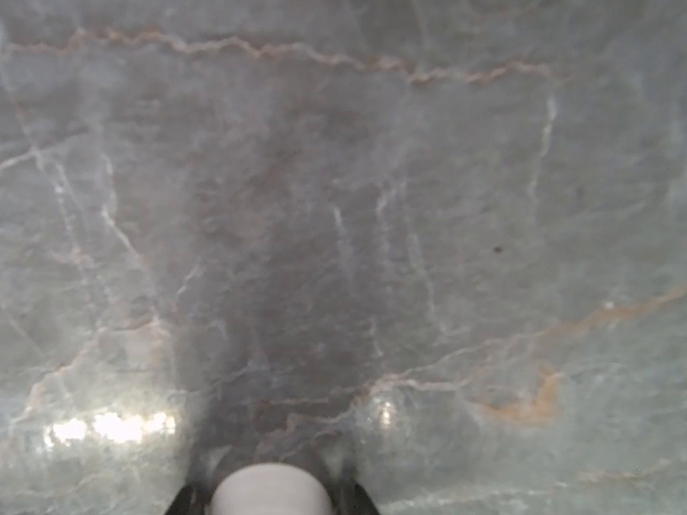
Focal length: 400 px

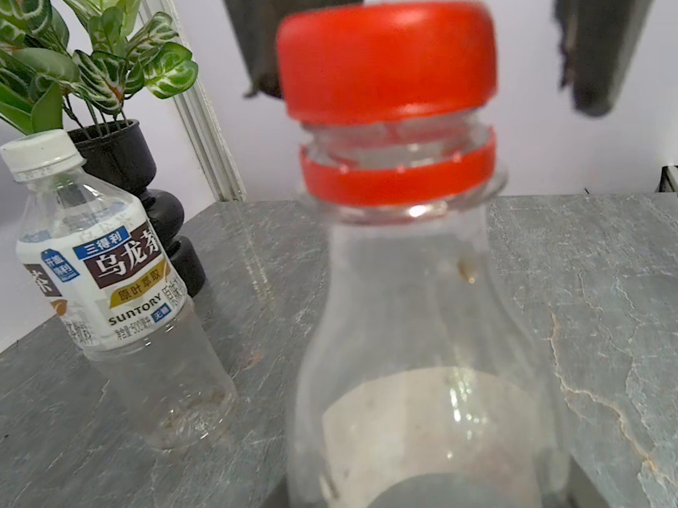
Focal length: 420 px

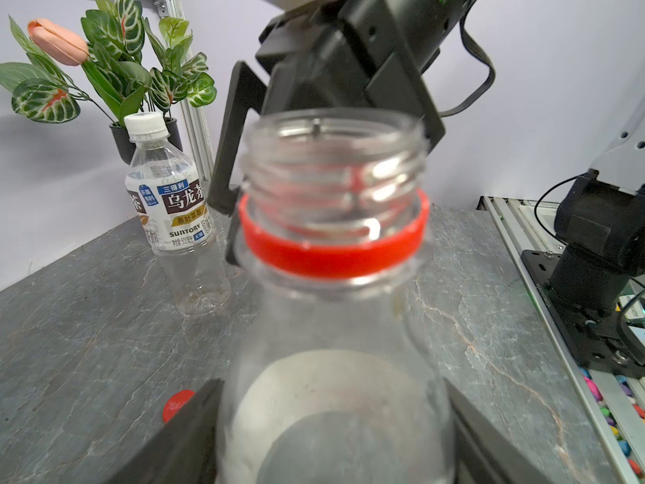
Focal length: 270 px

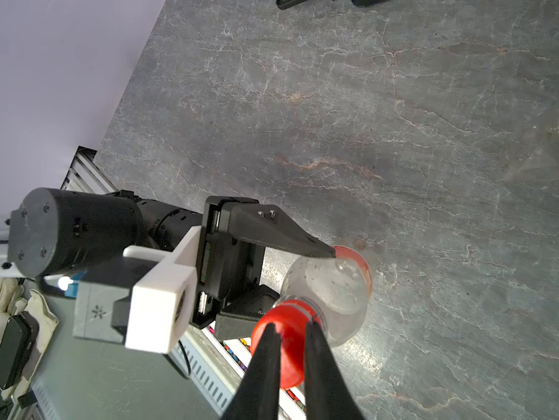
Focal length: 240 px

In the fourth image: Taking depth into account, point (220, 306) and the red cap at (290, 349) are 0.114 metres apart.
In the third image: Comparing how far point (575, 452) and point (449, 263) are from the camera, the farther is point (449, 263).
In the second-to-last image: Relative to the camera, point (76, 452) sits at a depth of 0.218 metres.
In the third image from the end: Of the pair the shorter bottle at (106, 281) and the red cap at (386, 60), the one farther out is the shorter bottle.
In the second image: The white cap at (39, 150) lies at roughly 0.251 metres from the camera.
